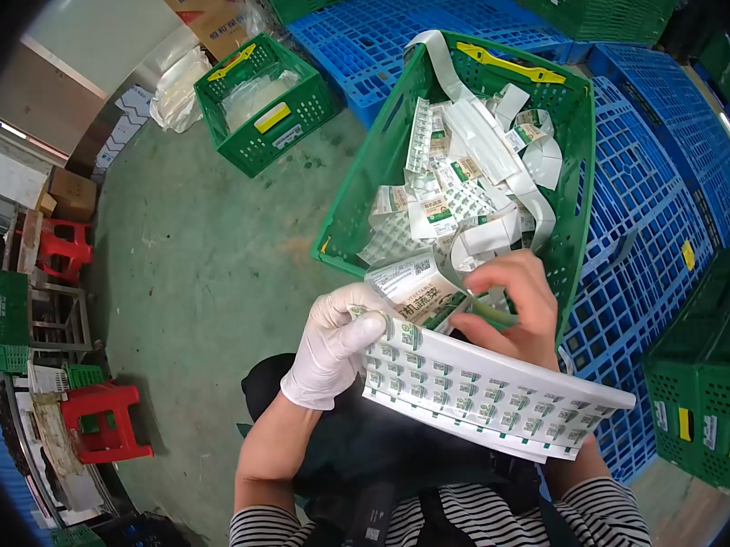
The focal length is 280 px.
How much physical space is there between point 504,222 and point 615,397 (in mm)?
438

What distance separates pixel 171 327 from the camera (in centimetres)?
88.3

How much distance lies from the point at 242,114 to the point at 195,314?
0.805m

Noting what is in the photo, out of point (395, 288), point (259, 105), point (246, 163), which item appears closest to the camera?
point (395, 288)

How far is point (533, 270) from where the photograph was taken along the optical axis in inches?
7.33

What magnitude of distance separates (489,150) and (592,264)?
35.7 cm

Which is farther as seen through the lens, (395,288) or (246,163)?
(246,163)

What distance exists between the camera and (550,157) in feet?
1.676

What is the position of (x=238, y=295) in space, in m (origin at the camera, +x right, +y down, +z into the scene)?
(-0.405, 0.070, 0.833)

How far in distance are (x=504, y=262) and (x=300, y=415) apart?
228 millimetres

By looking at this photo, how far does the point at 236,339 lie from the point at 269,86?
99.3cm

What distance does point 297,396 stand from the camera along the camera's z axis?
230 millimetres

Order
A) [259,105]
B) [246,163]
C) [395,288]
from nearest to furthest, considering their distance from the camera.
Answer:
[395,288], [246,163], [259,105]

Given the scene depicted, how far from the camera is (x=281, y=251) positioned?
0.823 m

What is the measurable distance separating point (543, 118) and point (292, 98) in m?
0.696

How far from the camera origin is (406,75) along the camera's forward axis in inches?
17.13

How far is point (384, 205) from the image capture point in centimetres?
55.1

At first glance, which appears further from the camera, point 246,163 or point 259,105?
point 259,105

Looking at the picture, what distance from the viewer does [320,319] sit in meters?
0.217

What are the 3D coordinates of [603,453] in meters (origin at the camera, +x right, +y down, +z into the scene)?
(0.586, 0.449, 0.385)

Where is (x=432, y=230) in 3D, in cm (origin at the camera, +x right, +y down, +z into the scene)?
(14.1, -9.0, 57.3)

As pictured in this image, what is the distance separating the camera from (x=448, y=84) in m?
0.574
